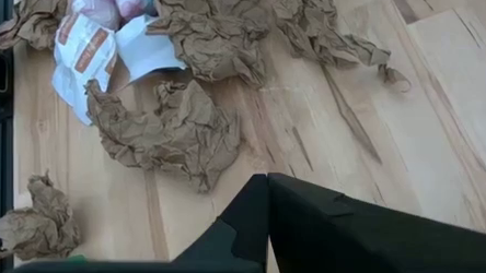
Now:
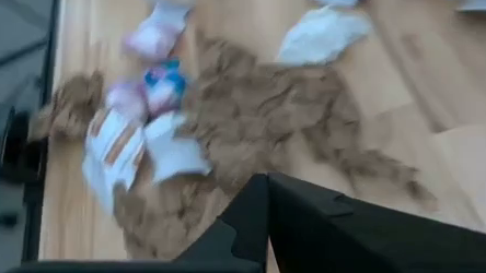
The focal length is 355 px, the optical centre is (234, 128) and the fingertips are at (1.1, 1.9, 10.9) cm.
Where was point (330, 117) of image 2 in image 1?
[306, 7]
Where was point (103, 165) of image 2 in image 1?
[74, 72]
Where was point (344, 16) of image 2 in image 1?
out of view
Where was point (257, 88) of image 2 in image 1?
out of view
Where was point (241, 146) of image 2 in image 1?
[216, 43]
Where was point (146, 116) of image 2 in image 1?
[117, 21]
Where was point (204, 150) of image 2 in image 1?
[178, 47]
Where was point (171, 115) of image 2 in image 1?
[143, 18]
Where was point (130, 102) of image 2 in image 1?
[99, 5]
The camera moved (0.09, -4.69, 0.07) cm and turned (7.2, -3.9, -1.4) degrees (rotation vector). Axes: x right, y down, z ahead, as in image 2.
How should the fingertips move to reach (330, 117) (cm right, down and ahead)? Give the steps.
Match in image 1: (306, 7)
Lens distortion: small
Corrected for the turn = (306, 7) rotated by (-7.2, 3.9, 1.4) degrees = (331, 55)
Parallax in y = 55 - 117 = -62 px
Pixels from centre = 55 - 128 = -73 px
Depth = (focal length * move down - pixels from centre * move ahead) / parallax = (355 * (-4.69) - (-73) * 0.07) / (-62) = (-1664.95 - (-5.11)) / (-62) = -1659.84 / (-62) = 26.8 cm
Right of the camera = (x - centre x) * depth / focal length = (330 - 234) * 26.8 / 355 = 7.2 cm
Down from the camera = (y - centre y) * depth / focal length = (117 - 128) * 26.8 / 355 = -0.8 cm
Offset = (right, down, depth) - fingertips = (7.2, -0.8, 26.8) - (1.1, 1.9, 10.9) = (6.1, -2.7, 15.9) cm
Between the fingers? no
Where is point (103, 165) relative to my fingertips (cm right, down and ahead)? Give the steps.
Match in image 1: (74, 72)
Lens distortion: small
Corrected for the turn = (74, 72) rotated by (-7.2, 3.9, 1.4) degrees = (105, 115)
Parallax in y = 115 - 165 = -50 px
Pixels from centre = 115 - 128 = -13 px
Depth = (focal length * move down - pixels from centre * move ahead) / parallax = (355 * (-4.69) - (-13) * 0.07) / (-50) = (-1664.95 - (-0.91)) / (-50) = -1664.04 / (-50) = 33.3 cm
Right of the camera = (x - centre x) * depth / focal length = (103 - 234) * 33.3 / 355 = -12.3 cm
Down from the camera = (y - centre y) * depth / focal length = (165 - 128) * 33.3 / 355 = 3.5 cm
Offset = (right, down, depth) - fingertips = (-12.3, 3.5, 33.3) - (1.1, 1.9, 10.9) = (-13.4, 1.6, 22.4) cm
Between the fingers? no
